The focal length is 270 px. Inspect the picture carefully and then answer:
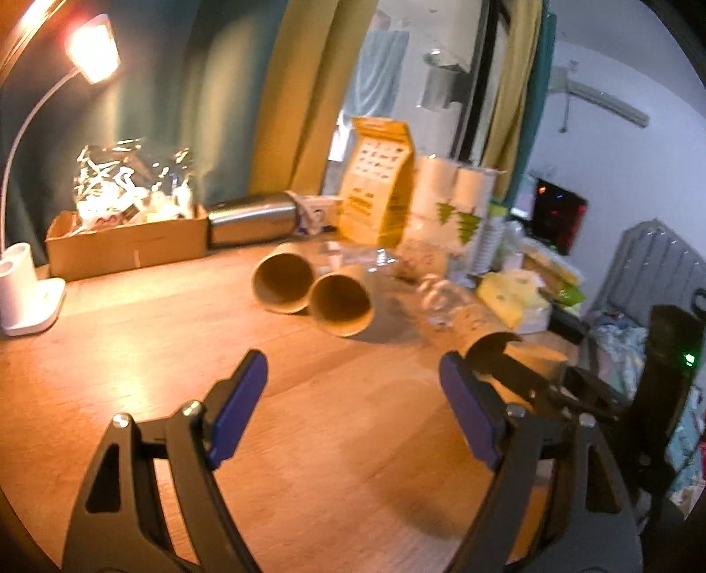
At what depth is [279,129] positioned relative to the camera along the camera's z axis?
396 mm

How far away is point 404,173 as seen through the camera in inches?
17.90

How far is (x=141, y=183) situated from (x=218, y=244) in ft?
0.546

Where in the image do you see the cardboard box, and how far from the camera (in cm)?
[128,247], 27.2 cm

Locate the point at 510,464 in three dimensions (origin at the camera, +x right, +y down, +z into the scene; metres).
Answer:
(0.041, 0.046, 0.049)

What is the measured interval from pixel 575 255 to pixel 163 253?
2.456 meters

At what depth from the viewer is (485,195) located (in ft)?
1.382

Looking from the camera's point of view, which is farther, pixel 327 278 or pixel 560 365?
pixel 327 278

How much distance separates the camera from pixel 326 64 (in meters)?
0.357

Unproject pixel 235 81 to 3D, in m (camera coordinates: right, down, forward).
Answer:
(-0.170, -0.306, 0.290)

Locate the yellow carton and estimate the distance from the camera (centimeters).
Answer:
(380, 185), 47.6 centimeters

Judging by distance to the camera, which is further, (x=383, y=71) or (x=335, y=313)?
(x=383, y=71)

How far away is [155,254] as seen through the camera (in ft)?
1.015

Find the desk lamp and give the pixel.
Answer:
(93, 49)

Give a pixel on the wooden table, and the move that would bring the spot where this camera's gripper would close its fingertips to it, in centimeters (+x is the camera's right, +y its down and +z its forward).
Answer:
(133, 353), offset (-20.0, 2.7, 5.4)

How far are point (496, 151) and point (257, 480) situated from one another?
1383 millimetres

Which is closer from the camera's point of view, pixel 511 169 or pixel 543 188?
pixel 511 169

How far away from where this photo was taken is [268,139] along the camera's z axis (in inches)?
15.71

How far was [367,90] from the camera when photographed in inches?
52.04

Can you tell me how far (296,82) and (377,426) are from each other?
0.486 m

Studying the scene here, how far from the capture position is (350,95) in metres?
1.401
